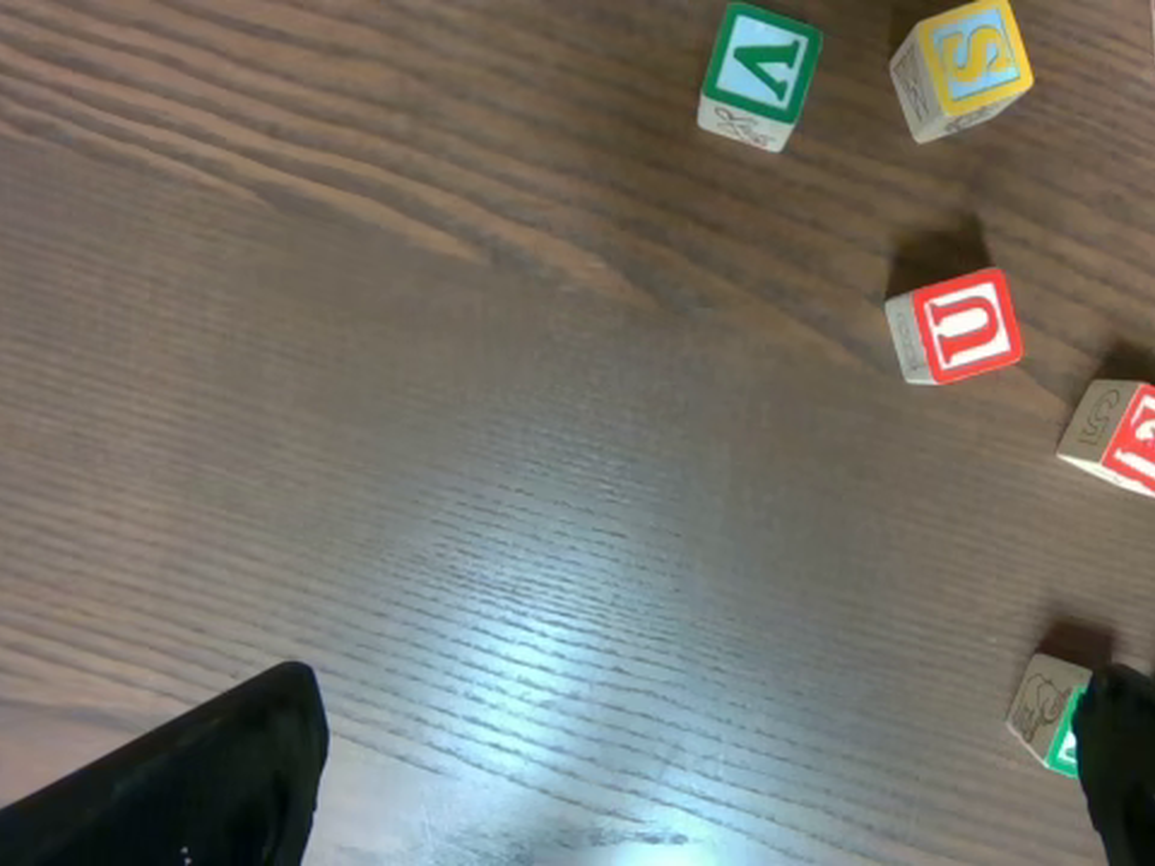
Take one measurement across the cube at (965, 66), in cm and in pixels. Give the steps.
Actual size ≈ 4.0 cm
Edges: (896, 89), (1024, 47)
Size in the image = √((1024 − 896)² + (89 − 47)²) = 135 px
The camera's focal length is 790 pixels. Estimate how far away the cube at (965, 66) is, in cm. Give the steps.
Distance from the camera = focal length × actual size / size in the image = 790 × 4.0 / 135 = 23.4 cm
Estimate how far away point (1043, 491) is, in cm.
27.7
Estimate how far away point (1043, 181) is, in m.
0.268
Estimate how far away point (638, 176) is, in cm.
26.4
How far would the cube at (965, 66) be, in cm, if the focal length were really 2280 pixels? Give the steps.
Distance from the camera = focal length × actual size / size in the image = 2280 × 4.0 / 135 = 67.6 cm
